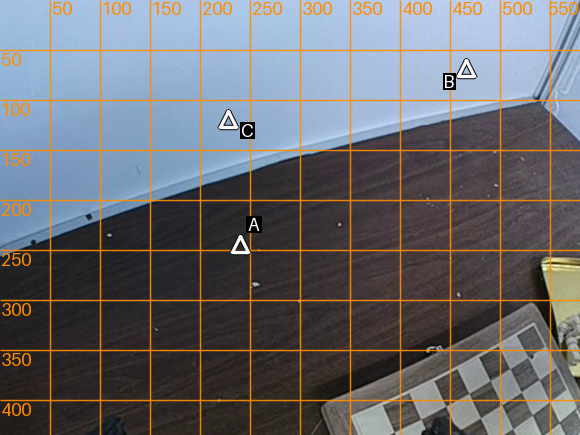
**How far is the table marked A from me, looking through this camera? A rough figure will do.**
In this image, the depth of the table marked A is roughly 49 cm.

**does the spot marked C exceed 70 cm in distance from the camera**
no

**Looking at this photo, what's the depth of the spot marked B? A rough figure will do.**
The picture puts the spot marked B at a depth of 63 cm.

